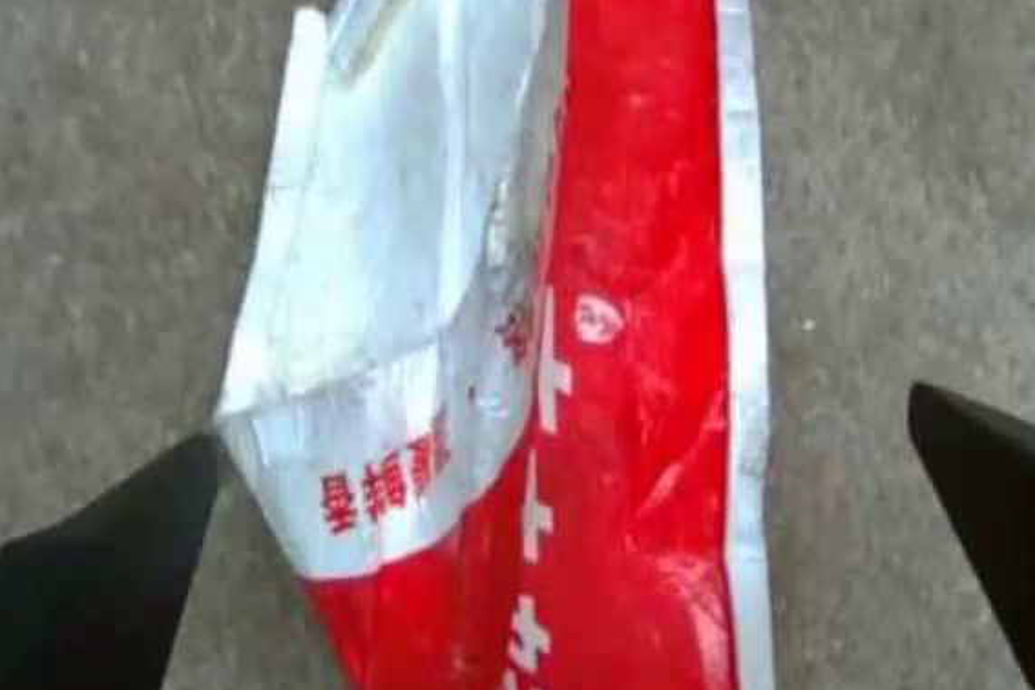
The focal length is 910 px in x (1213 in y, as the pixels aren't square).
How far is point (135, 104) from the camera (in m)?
0.176
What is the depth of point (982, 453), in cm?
11.5
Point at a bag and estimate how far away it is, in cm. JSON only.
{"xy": [491, 417], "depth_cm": 14.1}
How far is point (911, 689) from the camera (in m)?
0.176
